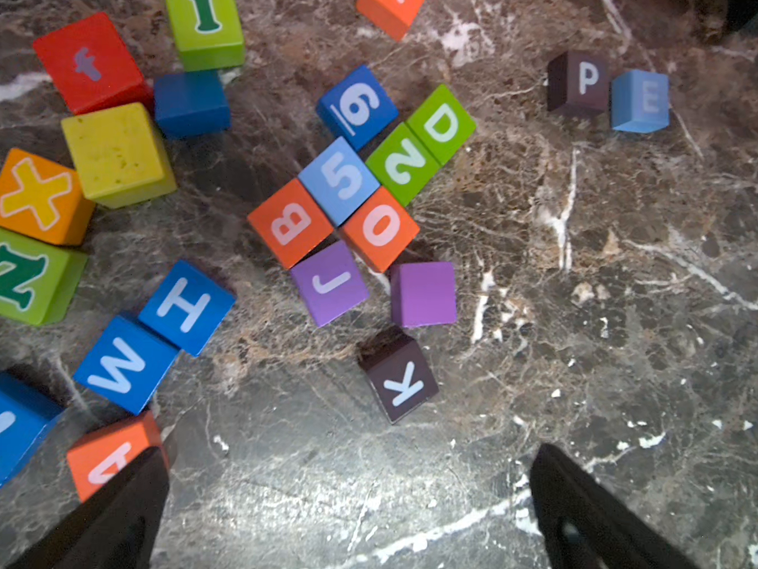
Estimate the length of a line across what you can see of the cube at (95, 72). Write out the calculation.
Physical size ≈ 2.9 cm
Endpoints: (60, 92), (130, 53)
Size in pixels = √((130 − 60)² + (92 − 53)²) = 80 px
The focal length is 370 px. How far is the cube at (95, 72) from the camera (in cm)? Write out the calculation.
Distance = focal length × physical size ÷ size in pixels = 370 × 2.9 ÷ 80 = 13.4 cm
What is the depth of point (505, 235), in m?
0.218
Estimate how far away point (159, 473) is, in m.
0.092
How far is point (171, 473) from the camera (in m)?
0.172
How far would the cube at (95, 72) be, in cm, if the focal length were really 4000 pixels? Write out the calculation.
Distance = focal length × physical size ÷ size in pixels = 4000 × 2.9 ÷ 80 = 145.0 cm
